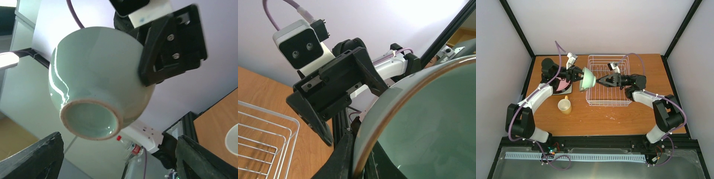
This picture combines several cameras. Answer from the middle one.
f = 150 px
Please tell me the depth of the rack near 264,138 as seen from the camera.
=> 43.7 centimetres
100 centimetres — is the spot at 286,123 closer than that to the camera? Answer yes or no.
=> yes
Say the depth of the spot at 311,171.
=> 44.0 centimetres
Quick check: how far is the spot at 286,123 from the spot at 360,88?
=> 33.1 centimetres
How far is the spot at 360,88 from me, looking through this camera?
=> 38.0 centimetres
Is the spot at 369,77 nearer to the point the photo was taken from than the spot at 409,86? Answer yes or no.
=> no
Say which is more distant from the camera: the spot at 454,64 or the spot at 269,56.
=> the spot at 269,56
